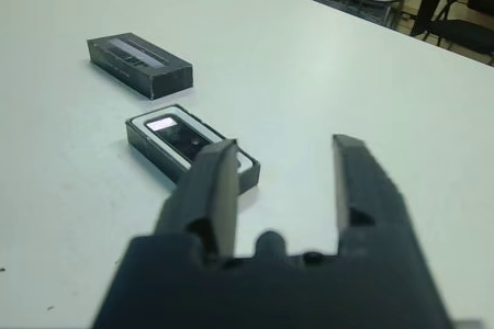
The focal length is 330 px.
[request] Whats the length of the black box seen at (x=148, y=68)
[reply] Around 0.119 metres, longest side.
